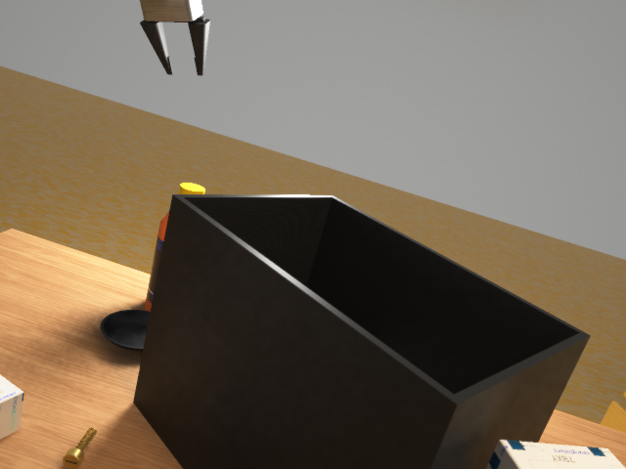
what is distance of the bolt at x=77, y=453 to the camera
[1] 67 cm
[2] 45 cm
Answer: 2
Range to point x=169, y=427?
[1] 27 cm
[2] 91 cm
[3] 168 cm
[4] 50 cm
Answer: 4
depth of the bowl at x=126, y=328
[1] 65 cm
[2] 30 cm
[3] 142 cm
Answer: 1
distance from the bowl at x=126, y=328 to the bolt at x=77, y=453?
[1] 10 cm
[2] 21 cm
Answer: 2
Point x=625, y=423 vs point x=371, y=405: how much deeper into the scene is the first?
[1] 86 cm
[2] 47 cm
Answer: 1
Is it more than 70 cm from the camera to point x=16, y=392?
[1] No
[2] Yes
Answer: 1
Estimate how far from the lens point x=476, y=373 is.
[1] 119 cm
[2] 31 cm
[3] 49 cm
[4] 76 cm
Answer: 3
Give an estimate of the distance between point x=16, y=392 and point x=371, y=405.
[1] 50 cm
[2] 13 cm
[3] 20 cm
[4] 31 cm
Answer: 4
